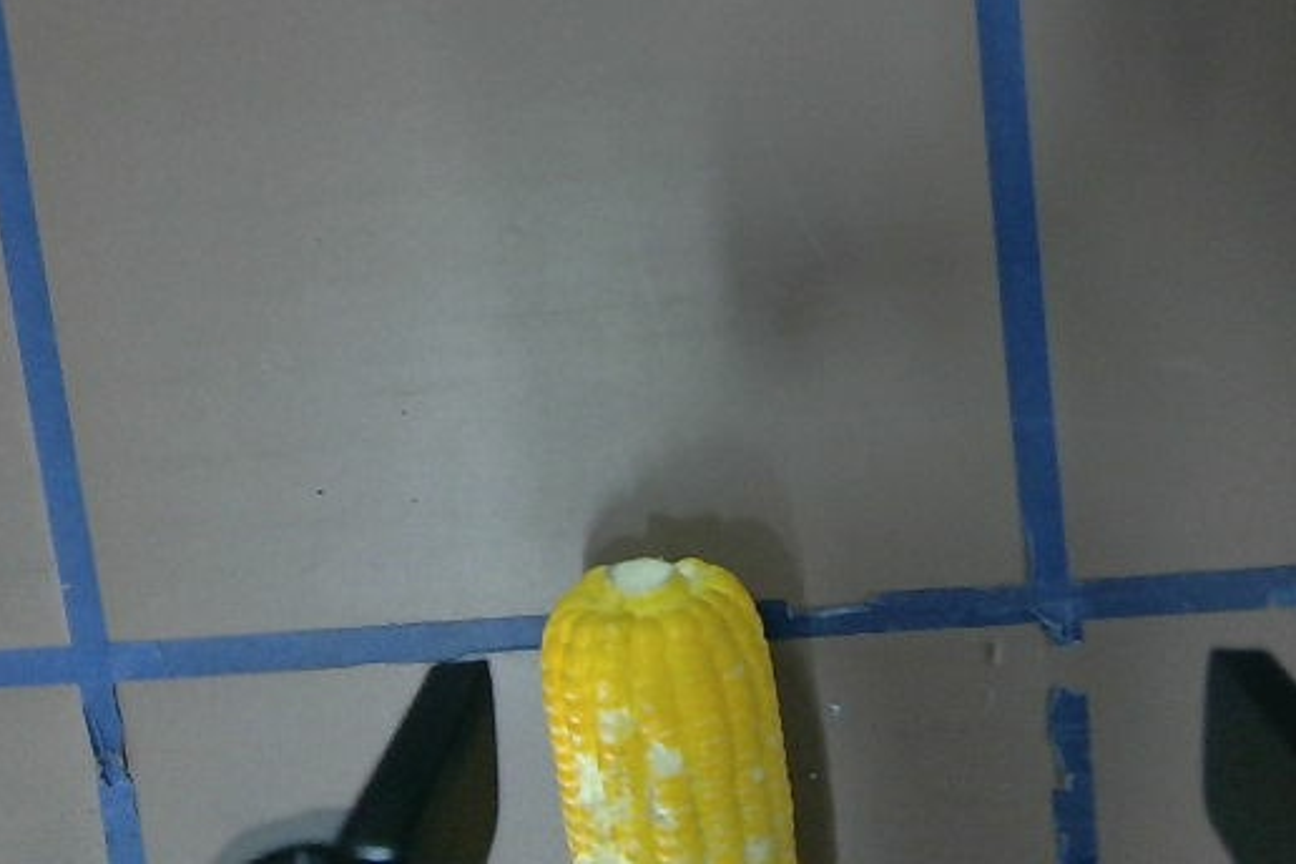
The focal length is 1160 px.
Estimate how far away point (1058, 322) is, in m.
0.267
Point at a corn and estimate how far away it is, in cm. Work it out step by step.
Position in the image: (656, 664)
Edge pixels: (551, 732), (778, 702)
Span in the image = √((778 - 551)² + (732 - 702)²) = 229 px
Real span ≈ 4.8 cm
Depth = focal length × real span / span in the image = 1160 × 4.8 / 229 = 24.3 cm
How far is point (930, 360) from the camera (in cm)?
27.0
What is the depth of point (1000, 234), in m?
0.266
